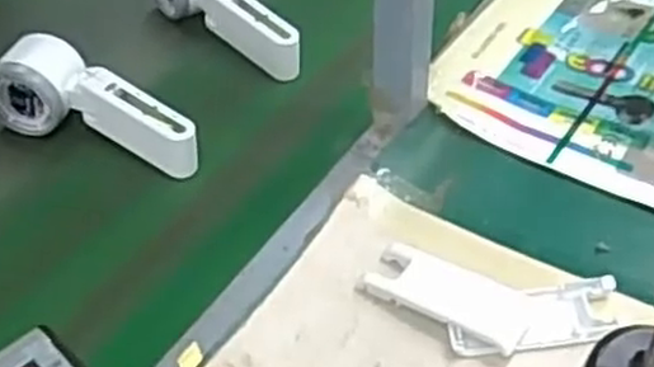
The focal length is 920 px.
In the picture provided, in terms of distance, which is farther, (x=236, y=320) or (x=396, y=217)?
(x=396, y=217)

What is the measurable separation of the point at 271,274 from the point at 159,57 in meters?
0.29

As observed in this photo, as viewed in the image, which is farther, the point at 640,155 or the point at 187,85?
the point at 187,85

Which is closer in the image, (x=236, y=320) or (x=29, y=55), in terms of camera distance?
(x=236, y=320)

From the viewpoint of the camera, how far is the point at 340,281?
566 mm

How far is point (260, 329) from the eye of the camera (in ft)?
1.76

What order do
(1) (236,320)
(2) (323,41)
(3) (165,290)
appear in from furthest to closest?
(2) (323,41)
(3) (165,290)
(1) (236,320)

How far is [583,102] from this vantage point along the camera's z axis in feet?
2.27

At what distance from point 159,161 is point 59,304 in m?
0.13

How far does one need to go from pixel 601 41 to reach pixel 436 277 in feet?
1.01

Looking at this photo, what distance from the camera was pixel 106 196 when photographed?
0.65 metres

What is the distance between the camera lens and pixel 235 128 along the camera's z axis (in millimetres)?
693

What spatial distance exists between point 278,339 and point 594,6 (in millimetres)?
442

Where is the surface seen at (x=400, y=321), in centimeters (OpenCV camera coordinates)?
(4.4, 8.3, 54.7)

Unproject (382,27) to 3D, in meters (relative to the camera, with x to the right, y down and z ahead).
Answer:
(0.037, -0.104, 0.611)

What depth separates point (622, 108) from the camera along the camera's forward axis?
2.255 ft

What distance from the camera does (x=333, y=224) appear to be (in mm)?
592

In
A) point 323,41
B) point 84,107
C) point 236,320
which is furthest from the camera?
point 323,41

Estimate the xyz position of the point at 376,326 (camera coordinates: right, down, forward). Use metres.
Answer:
(0.030, 0.086, 0.546)

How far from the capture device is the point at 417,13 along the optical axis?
1.975ft

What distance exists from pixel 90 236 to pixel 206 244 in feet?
0.25

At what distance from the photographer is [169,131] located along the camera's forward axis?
642 millimetres

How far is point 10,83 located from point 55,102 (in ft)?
0.11
